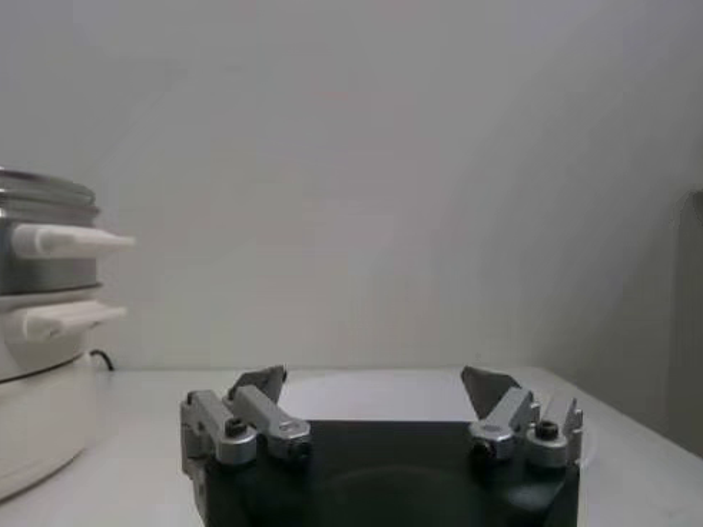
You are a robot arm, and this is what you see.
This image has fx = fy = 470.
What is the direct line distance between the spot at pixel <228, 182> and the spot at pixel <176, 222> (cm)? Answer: Approx. 10.1 cm.
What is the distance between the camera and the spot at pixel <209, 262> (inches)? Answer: Approx. 28.8 in.
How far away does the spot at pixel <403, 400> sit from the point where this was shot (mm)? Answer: Approx. 581 mm.
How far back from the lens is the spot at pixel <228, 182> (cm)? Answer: Approx. 72.7 cm.
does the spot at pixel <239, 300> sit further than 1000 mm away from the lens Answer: No.
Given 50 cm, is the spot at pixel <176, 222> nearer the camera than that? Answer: No.
